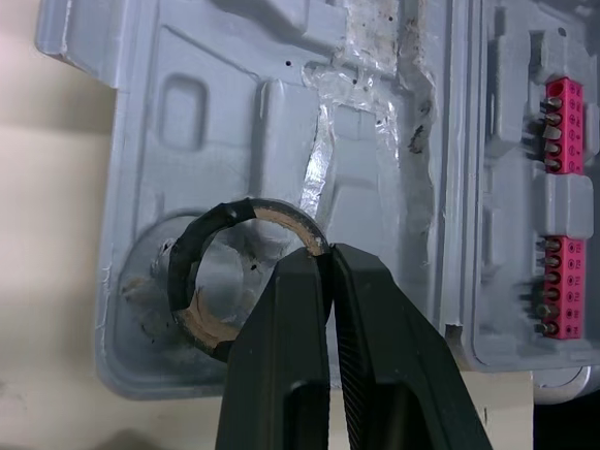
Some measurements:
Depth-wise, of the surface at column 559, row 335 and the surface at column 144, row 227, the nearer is the surface at column 144, row 227.
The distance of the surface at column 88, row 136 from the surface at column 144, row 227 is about 3.7cm.
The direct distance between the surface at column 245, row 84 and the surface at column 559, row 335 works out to 17.9cm.
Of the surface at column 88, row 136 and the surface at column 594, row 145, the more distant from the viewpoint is the surface at column 594, row 145.
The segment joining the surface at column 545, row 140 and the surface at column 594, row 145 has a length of 2.6cm.
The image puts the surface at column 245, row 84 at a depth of 13.6cm.
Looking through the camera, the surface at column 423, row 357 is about 6.5cm away.
